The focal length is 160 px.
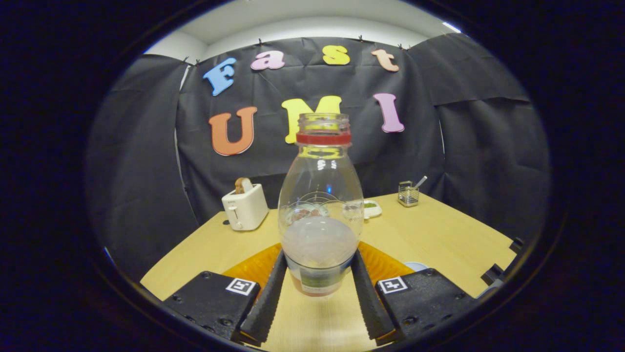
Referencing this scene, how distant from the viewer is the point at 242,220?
1.827 feet

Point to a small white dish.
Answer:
[371, 209]

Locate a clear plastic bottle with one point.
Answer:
(320, 205)

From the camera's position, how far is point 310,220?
0.296 feet

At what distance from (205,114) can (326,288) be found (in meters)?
1.202

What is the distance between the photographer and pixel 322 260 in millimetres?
96

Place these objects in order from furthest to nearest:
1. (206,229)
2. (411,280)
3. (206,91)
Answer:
1. (206,91)
2. (206,229)
3. (411,280)

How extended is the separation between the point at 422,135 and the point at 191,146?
63.13 inches

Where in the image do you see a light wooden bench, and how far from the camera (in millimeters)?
(439,239), 376 millimeters

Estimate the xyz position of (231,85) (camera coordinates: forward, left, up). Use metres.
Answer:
(0.783, 0.589, 0.765)

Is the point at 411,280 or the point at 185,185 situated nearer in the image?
the point at 411,280

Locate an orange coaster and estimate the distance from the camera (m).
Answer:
(385, 261), 0.096 m

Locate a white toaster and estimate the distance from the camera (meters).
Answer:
[245, 207], 0.553 meters

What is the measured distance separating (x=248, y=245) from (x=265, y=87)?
40.06 inches

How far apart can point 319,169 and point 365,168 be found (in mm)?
913

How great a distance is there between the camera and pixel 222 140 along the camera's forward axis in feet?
2.704

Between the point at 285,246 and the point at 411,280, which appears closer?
the point at 411,280

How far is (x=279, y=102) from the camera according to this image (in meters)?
0.851

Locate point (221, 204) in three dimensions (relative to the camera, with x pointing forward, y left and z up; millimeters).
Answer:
(878, 603, -159)

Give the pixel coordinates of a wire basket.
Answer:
[408, 194]

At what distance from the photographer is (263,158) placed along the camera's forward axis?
2.827ft

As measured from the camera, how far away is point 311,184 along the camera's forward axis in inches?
3.48

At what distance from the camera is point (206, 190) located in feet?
2.794
